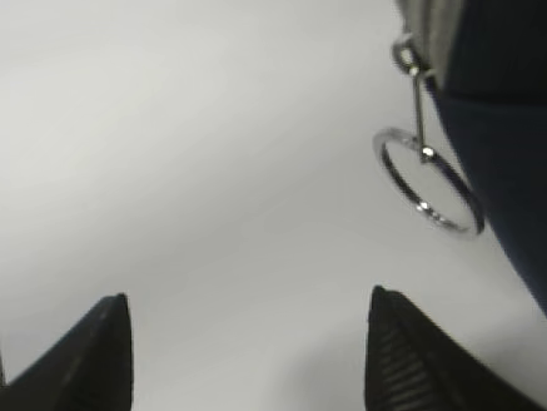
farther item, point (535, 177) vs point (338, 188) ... point (338, 188)
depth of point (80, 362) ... 90 millimeters
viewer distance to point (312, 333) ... 186 millimeters
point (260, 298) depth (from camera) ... 196 millimeters
